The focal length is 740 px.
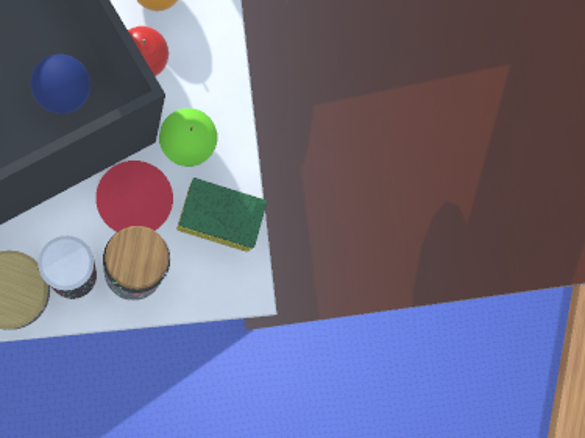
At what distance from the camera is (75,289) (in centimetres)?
69.8

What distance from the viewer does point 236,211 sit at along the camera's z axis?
83.7 cm

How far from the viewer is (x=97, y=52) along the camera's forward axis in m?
0.849

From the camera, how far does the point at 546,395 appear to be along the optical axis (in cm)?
163.1

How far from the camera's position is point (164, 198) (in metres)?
0.855

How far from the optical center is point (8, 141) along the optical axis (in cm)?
82.4

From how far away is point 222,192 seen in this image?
0.837 metres
